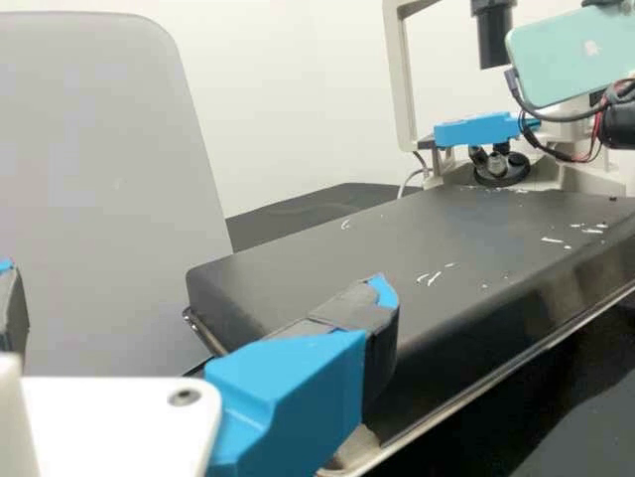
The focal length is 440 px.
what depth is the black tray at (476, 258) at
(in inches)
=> 13.7
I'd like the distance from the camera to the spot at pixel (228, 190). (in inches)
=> 52.5
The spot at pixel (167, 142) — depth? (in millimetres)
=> 463
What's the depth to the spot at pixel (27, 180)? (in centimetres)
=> 39.0
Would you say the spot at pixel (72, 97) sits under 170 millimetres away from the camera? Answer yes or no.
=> No.
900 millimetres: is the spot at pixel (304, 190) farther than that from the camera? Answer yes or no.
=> Yes.
